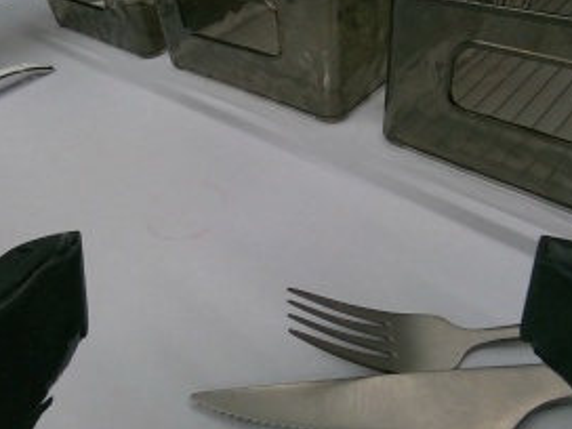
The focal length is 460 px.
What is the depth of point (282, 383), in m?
0.154
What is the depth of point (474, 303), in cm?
16.5
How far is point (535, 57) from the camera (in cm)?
16.4
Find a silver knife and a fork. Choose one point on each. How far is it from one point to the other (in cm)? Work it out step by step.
Silver knife: pixel (472, 402), depth ≈ 13.9 cm
Fork: pixel (409, 343), depth ≈ 15.6 cm
Offset across the image ≈ 1.9 cm
Depth offset = 15.6 − 13.9 = 1.7 cm
Straight-line distance = √(offset across the image² + depth offset²) = √(1.9² + 1.7²) = 2.5 cm
